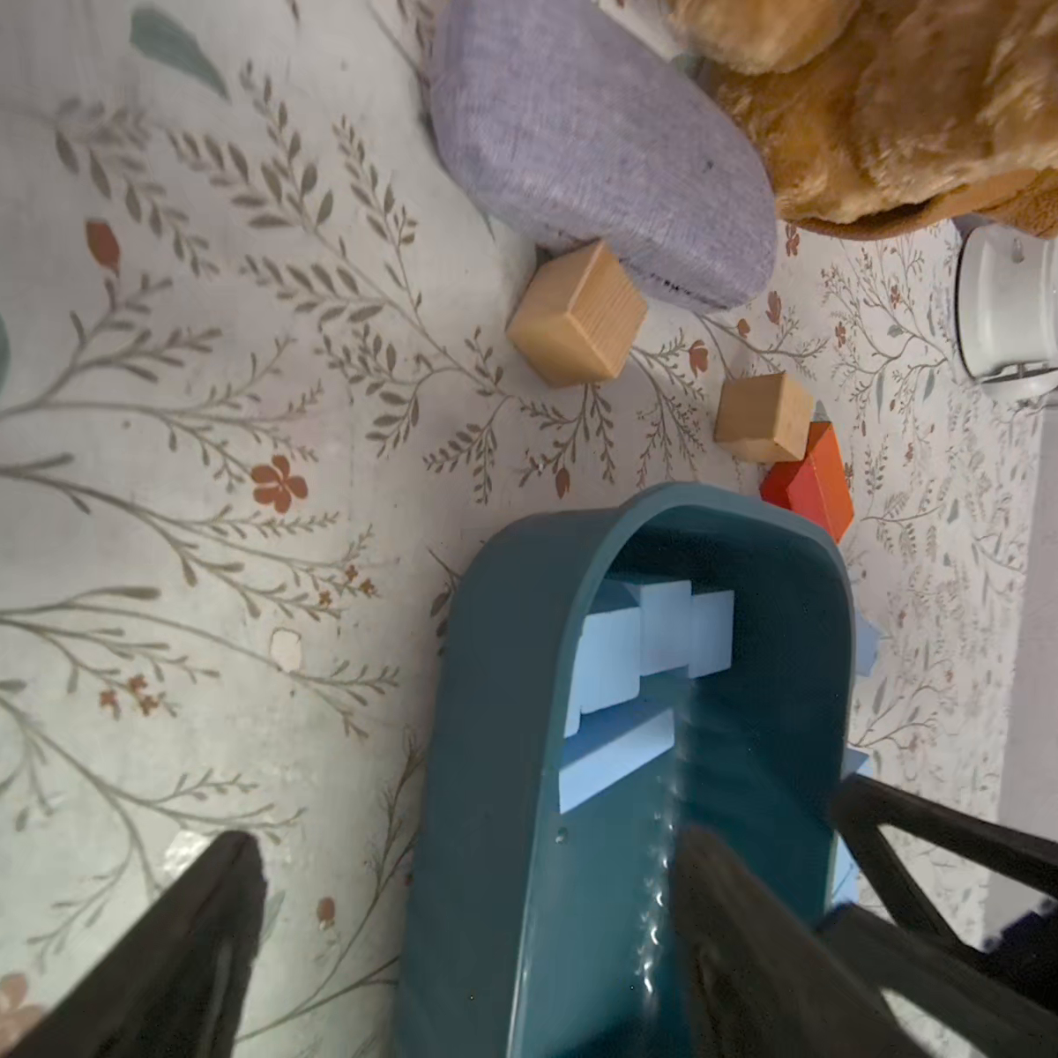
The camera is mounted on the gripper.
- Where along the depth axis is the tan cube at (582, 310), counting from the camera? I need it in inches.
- The camera is 7.2 in from the tan cube at (582, 310).
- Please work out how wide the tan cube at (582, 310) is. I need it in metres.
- 0.040 m wide.
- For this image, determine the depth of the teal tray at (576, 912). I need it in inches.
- I'd estimate 8.7 in.
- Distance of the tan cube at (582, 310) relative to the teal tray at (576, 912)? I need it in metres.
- They're about 0.203 m apart.
